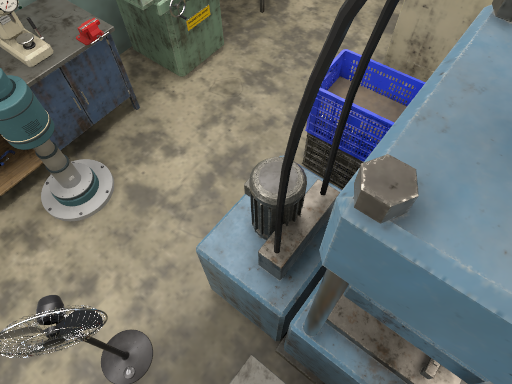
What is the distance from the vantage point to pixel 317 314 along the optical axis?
137.5 centimetres

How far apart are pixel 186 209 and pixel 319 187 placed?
1.318 metres

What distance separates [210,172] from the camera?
3.100 meters

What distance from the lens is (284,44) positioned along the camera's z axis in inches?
154.18

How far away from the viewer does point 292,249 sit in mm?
1777

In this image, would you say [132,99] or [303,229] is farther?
[132,99]

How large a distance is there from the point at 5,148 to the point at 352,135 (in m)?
2.721

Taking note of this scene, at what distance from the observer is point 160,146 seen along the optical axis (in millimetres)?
3251

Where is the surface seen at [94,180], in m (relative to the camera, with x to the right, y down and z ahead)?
(-1.267, -0.090, 2.937)

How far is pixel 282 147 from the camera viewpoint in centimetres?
322.0

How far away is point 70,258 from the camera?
2733 millimetres

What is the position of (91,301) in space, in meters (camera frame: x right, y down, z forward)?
(-1.128, 0.751, 2.568)

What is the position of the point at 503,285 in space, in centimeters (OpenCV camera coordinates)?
(40.8, 15.4, 61.8)

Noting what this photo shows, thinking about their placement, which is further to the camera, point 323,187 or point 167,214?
point 167,214

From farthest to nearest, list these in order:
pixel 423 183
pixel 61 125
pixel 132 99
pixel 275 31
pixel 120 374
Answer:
1. pixel 275 31
2. pixel 132 99
3. pixel 61 125
4. pixel 120 374
5. pixel 423 183

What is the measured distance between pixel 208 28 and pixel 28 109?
1.953 meters

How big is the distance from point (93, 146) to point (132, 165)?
0.430 meters

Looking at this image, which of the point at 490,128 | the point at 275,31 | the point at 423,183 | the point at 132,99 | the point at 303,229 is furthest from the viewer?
the point at 275,31

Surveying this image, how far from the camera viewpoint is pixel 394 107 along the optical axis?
255.0 centimetres

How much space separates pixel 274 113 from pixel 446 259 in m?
2.902

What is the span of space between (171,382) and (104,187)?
5.089 ft

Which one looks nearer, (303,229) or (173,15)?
(303,229)

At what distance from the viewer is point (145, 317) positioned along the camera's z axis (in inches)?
98.67
